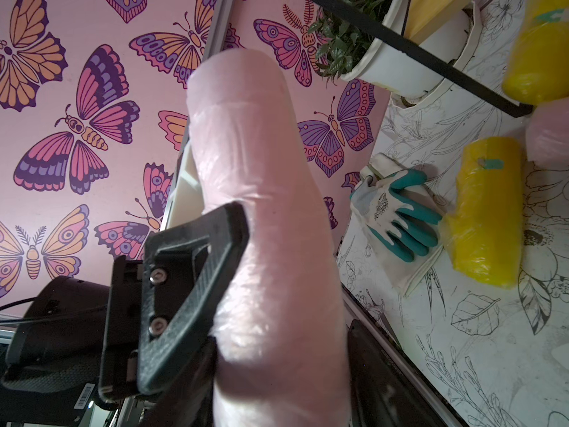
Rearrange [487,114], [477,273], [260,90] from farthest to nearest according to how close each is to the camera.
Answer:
1. [487,114]
2. [477,273]
3. [260,90]

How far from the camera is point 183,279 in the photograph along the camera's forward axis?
11.5 cm

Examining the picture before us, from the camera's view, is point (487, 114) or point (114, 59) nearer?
point (487, 114)

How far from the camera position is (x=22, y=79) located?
45.5cm

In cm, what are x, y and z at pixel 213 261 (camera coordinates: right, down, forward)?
(-2.3, 1.5, 7.9)

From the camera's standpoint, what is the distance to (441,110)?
0.38m

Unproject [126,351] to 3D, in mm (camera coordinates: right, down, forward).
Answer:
(-76, 62, 116)

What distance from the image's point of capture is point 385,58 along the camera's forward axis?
14.05 inches

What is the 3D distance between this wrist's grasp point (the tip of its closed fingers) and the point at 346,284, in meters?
0.44

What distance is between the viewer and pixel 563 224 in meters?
0.21

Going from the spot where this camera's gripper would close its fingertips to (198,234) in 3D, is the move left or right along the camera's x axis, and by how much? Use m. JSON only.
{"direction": "left", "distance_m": 0.033}

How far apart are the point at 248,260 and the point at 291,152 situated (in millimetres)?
40

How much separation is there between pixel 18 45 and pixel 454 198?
0.79m

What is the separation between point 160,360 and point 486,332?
1.004 ft

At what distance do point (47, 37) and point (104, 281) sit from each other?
47.0cm

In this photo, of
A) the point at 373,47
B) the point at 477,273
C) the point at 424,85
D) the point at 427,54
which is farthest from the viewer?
the point at 424,85

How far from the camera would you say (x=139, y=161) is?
517 mm

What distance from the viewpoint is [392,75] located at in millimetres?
385

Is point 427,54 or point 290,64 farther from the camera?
point 290,64

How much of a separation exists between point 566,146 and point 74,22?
746 millimetres

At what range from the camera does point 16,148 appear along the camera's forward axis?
473 millimetres

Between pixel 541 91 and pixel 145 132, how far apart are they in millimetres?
610

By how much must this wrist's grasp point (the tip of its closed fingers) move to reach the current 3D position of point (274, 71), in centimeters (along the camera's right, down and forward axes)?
(-0.4, -10.5, 0.5)

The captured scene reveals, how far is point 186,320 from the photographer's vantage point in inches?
3.39

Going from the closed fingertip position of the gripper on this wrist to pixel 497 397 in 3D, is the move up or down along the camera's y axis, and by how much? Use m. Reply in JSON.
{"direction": "down", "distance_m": 0.112}

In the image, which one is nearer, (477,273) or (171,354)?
(171,354)

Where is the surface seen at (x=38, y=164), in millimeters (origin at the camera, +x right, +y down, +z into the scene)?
(-503, -93, 485)
